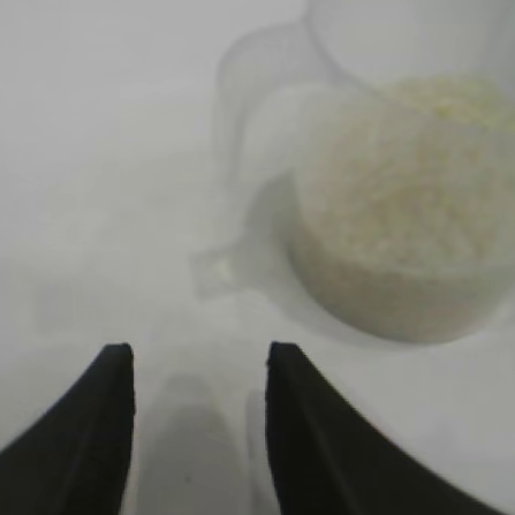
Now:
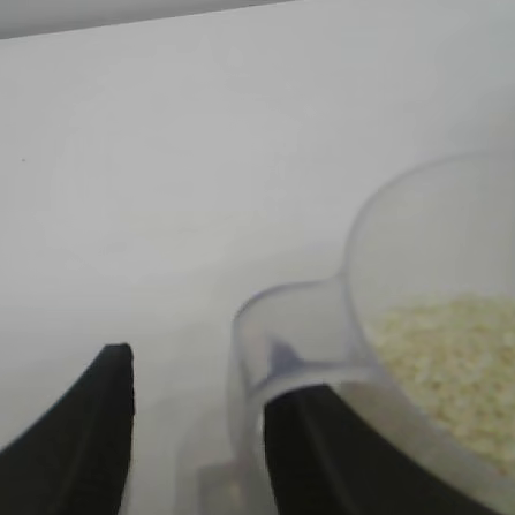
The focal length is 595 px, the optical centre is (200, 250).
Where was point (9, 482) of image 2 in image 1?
on the gripper
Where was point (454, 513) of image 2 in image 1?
on the gripper
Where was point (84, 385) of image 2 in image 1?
on the gripper
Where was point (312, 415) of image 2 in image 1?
on the gripper
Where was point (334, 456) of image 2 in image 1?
on the gripper
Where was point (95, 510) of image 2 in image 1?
on the gripper
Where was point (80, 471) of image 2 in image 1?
on the gripper
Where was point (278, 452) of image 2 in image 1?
on the gripper
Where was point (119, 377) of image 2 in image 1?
on the gripper
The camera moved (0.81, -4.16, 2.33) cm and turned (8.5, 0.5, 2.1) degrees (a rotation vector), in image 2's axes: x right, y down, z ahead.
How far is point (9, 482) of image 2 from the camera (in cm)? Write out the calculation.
Match in image 1: it moves with the camera, so can't triangulate
Estimated depth ≈ 7.2 cm
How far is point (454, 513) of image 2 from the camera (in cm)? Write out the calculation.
Match in image 1: it moves with the camera, so can't triangulate
Estimated depth ≈ 6.7 cm
